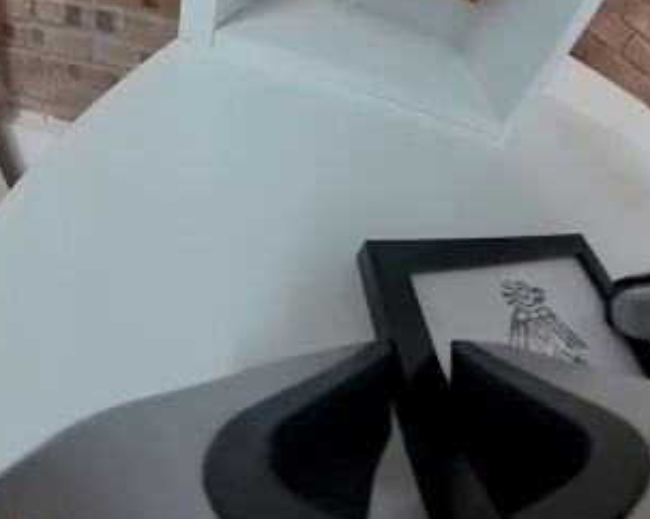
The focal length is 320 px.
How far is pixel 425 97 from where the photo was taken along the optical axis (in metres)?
0.237

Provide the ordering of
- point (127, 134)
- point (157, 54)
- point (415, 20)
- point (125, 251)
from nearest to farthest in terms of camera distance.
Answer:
point (125, 251), point (127, 134), point (157, 54), point (415, 20)

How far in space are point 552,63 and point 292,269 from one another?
251 mm

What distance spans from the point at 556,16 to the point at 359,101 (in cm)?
18.4

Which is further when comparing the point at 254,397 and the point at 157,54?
the point at 157,54

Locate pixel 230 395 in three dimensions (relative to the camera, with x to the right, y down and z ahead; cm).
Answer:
(-2.3, 3.3, 8.1)

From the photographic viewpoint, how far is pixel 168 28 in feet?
1.565

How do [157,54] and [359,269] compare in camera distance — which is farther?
[157,54]

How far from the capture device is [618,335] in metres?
0.134

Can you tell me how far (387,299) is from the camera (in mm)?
133

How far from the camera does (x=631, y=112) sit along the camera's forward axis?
39.7 cm

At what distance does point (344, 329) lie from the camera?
0.130 m

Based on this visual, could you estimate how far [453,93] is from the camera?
25.7 cm

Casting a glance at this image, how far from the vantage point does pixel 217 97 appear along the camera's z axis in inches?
7.50

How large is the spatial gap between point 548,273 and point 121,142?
235 mm

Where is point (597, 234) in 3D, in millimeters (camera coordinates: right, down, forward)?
(217, -10, 204)

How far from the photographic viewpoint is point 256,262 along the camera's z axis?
0.138 m

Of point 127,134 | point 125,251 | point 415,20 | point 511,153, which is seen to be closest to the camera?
point 125,251

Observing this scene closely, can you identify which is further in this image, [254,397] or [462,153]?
[462,153]

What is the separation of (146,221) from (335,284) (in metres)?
0.083

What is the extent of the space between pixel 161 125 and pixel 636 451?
22.1 centimetres

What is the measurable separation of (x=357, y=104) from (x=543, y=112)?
0.306 metres

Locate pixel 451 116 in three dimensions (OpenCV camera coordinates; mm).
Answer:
(105, -120, 242)
